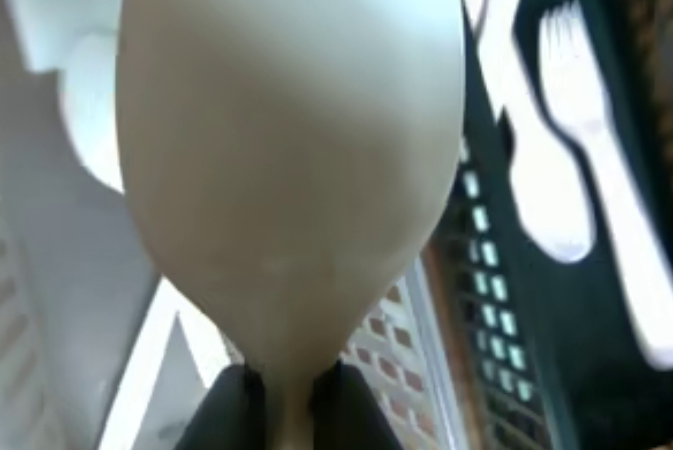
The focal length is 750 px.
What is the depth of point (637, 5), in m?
0.302
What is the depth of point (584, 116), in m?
0.311
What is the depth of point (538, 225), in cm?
30.5
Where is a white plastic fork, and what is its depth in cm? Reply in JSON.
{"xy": [575, 88], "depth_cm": 31.1}
